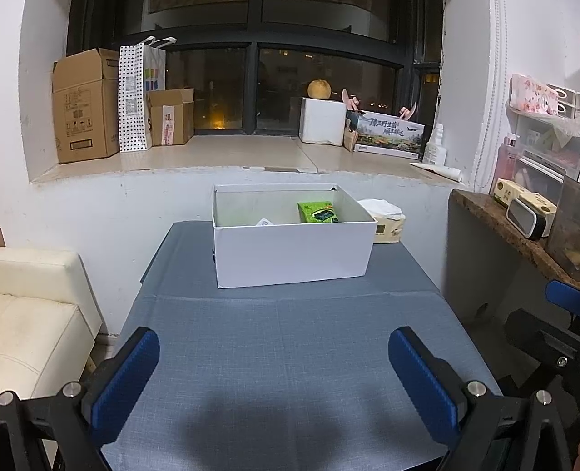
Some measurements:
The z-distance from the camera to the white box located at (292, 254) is 47 cm.
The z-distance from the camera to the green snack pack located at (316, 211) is 64 cm.
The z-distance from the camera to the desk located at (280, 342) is 38 cm.
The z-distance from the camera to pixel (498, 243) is 96 cm.
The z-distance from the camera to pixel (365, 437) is 26 cm.
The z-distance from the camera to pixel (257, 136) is 114 cm.
